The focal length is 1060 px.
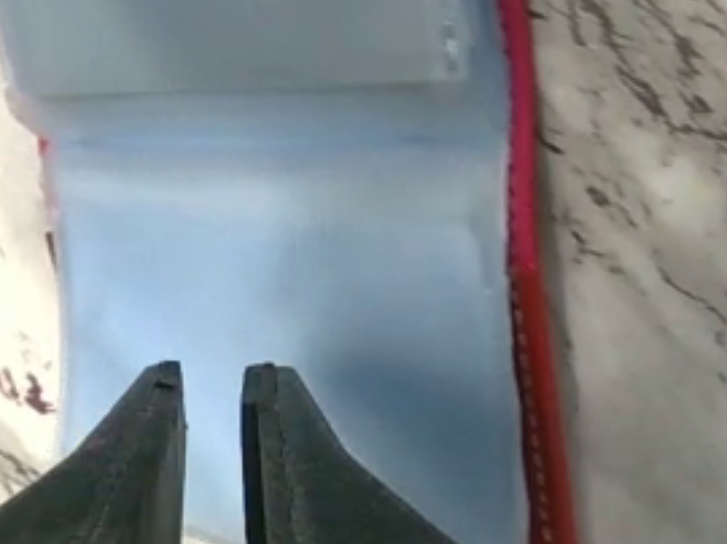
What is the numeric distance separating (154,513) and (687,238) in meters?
0.07

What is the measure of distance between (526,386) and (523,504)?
1.8 cm

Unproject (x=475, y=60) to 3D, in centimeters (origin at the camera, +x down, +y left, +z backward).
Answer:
(-2.6, -1.3, -13.0)

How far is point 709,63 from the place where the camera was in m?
0.12

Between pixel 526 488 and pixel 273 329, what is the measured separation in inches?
1.79

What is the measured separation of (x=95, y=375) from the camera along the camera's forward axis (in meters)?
0.20

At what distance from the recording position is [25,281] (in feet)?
0.73

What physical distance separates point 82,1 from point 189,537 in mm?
111

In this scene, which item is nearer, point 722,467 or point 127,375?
point 722,467

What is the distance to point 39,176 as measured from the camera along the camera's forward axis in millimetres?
207

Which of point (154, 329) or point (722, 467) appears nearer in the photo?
point (722, 467)

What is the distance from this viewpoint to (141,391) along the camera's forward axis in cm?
13.1

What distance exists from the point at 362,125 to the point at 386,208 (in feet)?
0.04

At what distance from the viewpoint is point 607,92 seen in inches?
5.16

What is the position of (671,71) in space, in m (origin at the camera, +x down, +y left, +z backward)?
(-0.023, -0.035, -0.126)

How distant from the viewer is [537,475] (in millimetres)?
153

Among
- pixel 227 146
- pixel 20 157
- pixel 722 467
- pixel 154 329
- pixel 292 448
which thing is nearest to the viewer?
pixel 292 448

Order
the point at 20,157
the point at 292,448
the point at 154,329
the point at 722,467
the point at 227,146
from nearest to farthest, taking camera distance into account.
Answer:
the point at 292,448 → the point at 722,467 → the point at 227,146 → the point at 154,329 → the point at 20,157

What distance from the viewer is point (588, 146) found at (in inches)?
5.31

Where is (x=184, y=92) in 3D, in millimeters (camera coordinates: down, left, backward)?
(-28, 28, -160)

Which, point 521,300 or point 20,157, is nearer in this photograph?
point 521,300

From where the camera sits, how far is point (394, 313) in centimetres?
15.3

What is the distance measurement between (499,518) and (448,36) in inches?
2.76
